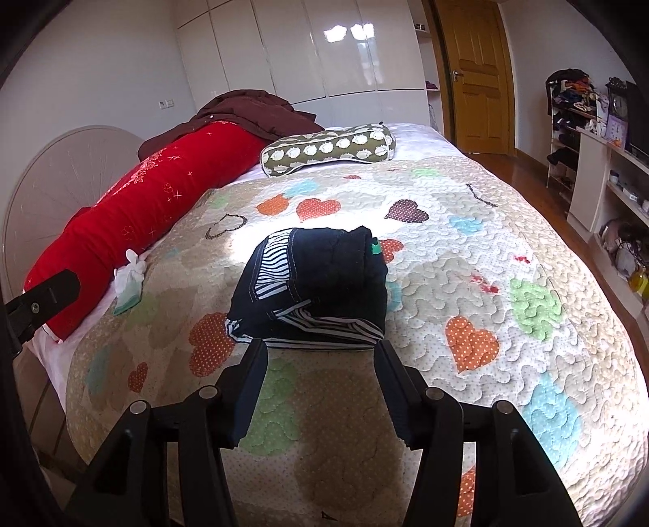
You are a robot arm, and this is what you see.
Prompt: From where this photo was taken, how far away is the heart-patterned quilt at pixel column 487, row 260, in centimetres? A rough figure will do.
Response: 27 centimetres.

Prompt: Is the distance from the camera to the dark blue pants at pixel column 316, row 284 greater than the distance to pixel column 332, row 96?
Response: No.

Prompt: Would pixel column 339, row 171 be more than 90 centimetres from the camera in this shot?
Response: No.

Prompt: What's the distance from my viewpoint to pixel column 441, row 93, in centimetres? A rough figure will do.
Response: 184 centimetres.

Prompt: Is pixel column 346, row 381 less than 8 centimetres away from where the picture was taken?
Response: No.

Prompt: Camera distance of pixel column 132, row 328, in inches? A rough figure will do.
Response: 12 inches.

